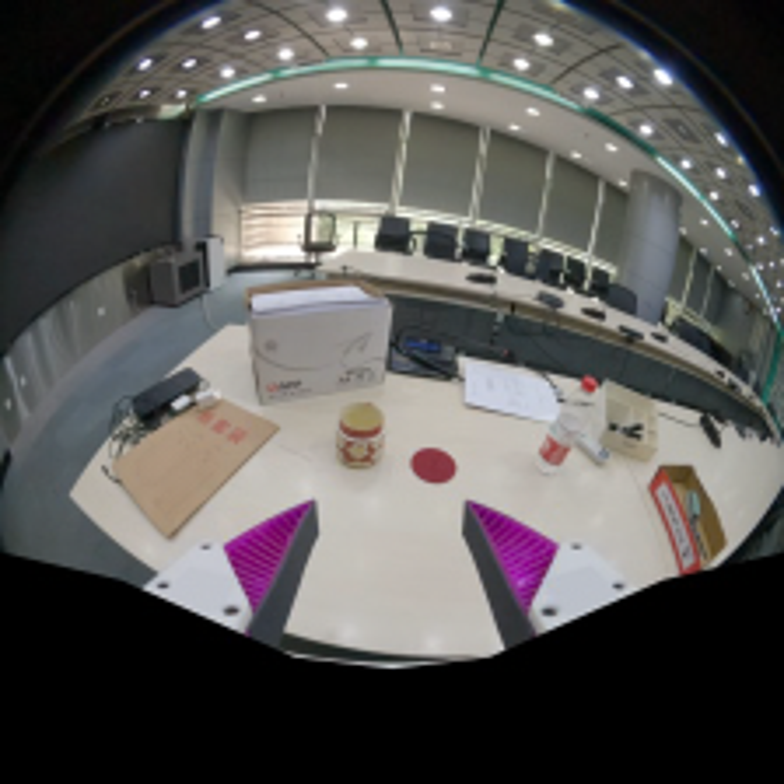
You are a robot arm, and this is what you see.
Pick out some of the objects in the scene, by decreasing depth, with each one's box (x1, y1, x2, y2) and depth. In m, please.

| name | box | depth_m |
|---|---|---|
| black office chair | [588, 270, 609, 301] | 4.961 |
| black office chair | [564, 259, 588, 294] | 4.938 |
| black office chair | [536, 248, 564, 287] | 4.680 |
| black office chair | [462, 228, 490, 266] | 4.566 |
| black office chair | [497, 238, 536, 280] | 4.526 |
| black office chair | [301, 210, 336, 266] | 4.430 |
| black office chair | [424, 220, 458, 262] | 4.418 |
| black office chair | [374, 217, 416, 256] | 4.408 |
| black office chair | [606, 284, 637, 315] | 2.846 |
| black electronic device | [536, 290, 564, 308] | 1.882 |
| white paper sheet | [466, 360, 560, 420] | 0.826 |
| white cardboard box | [245, 280, 392, 402] | 0.669 |
| red round coaster | [410, 448, 455, 483] | 0.582 |
| black electronic device | [133, 368, 203, 424] | 0.565 |
| clear plastic bottle | [536, 374, 598, 476] | 0.503 |

